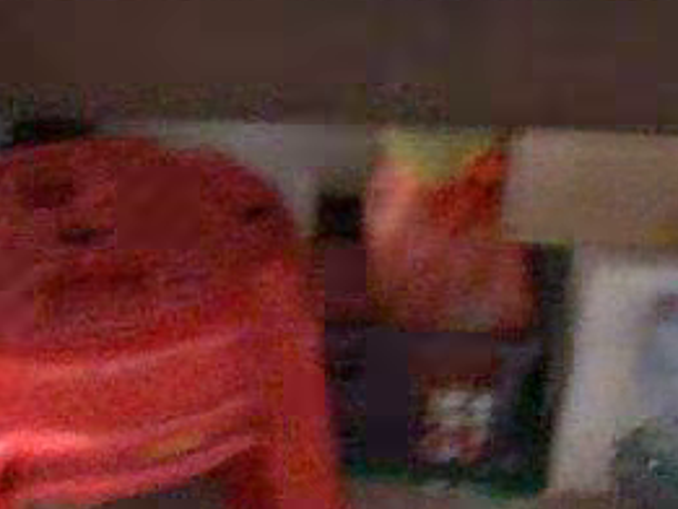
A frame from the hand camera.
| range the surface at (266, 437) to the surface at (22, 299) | 18.1 cm. |
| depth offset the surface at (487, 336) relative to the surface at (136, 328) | 44.1 cm. |
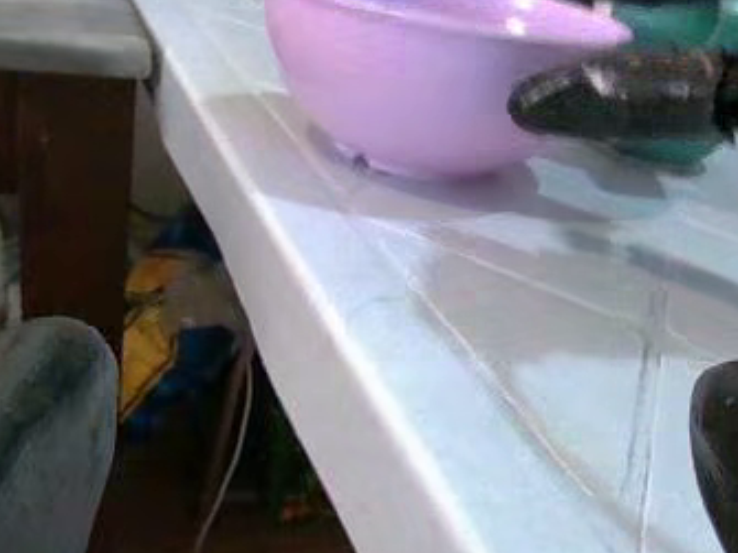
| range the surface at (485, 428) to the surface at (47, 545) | 14.0 cm. |
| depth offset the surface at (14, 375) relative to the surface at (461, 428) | -12.4 cm. |
